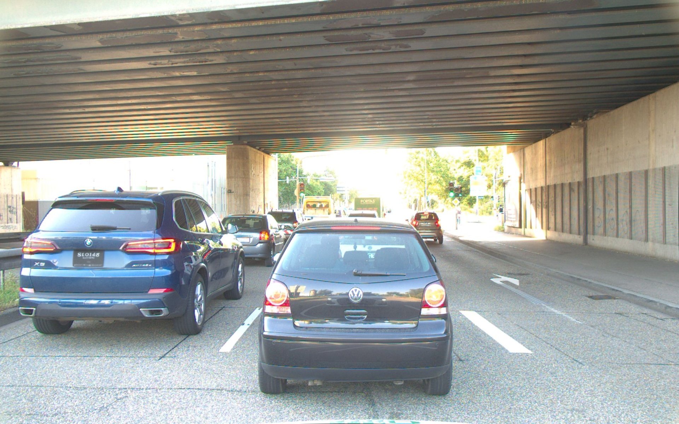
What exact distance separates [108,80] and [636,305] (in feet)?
45.9

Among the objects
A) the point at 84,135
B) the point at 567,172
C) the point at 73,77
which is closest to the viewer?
the point at 73,77

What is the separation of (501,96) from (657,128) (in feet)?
16.2

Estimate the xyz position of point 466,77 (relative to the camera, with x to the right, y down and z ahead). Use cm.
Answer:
(352, -361, 1654)

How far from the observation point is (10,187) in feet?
135

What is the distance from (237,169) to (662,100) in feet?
66.8

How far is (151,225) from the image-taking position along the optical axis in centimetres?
634

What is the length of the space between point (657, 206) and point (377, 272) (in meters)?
14.6

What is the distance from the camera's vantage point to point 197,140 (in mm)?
31439

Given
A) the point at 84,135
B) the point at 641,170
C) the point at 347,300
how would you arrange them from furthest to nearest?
the point at 84,135, the point at 641,170, the point at 347,300

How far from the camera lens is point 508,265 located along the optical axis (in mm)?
16944

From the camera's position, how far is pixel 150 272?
6266mm

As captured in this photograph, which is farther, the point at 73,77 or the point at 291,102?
the point at 291,102

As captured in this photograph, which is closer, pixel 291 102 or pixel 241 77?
pixel 241 77

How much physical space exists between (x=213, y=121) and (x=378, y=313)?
68.3ft

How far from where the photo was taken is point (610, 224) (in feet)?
63.9

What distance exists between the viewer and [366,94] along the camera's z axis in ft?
60.2

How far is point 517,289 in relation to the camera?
11542mm

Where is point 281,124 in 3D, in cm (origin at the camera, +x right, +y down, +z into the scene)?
(-275, -348, 2474)

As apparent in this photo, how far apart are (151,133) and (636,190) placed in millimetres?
21226

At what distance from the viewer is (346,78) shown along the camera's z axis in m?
16.2

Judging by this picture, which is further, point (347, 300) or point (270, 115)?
point (270, 115)

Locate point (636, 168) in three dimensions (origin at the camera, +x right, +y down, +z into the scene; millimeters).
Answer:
(8886, -1158, 17388)
